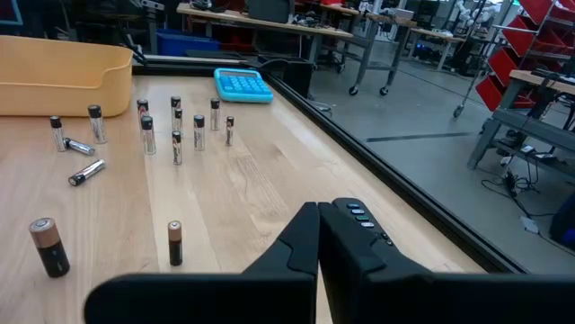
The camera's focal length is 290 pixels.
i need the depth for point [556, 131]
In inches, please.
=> 81.4
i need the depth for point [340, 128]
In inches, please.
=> 19.7
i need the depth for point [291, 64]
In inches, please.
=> 93.9
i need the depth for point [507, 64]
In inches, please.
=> 116.6
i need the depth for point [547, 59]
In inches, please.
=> 95.8
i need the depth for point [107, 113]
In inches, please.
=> 16.9
